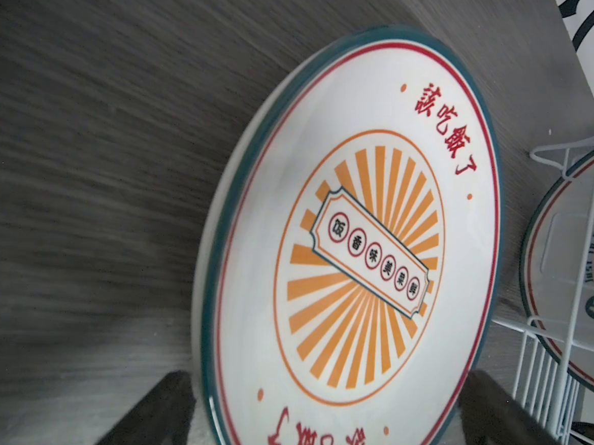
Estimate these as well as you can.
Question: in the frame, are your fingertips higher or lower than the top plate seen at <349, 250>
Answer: Lower.

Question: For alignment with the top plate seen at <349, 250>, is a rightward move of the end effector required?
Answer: Yes.

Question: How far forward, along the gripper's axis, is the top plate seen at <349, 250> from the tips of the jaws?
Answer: 65 millimetres.

